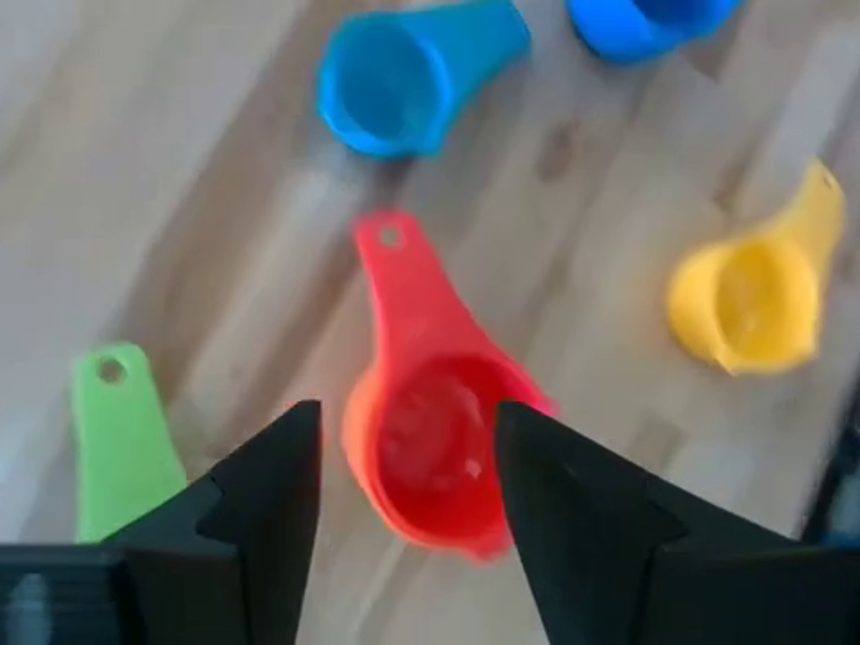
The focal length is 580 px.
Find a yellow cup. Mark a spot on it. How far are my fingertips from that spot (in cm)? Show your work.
Where the fingertips would meet: pixel (416, 429), depth: about 11.0 cm
Yellow cup: pixel (746, 285), depth: about 33.1 cm
Ahead = object depth - fingertip depth = 33.1 - 11.0 = 22.1 cm
Right of the fingertips: about 21.0 cm
Down from the fingertips: about -4.3 cm
Distance = sqrt(ahead^2 + right^2 + down^2) = sqrt(22.1^2 + 21.0^2 + (-4.3)^2) = 30.8 cm
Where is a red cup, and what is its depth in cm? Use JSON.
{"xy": [439, 377], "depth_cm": 25.6}
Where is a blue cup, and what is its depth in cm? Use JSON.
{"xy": [412, 61], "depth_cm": 27.1}
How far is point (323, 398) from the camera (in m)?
0.278
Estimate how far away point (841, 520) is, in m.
0.354
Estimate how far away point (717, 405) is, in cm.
33.8
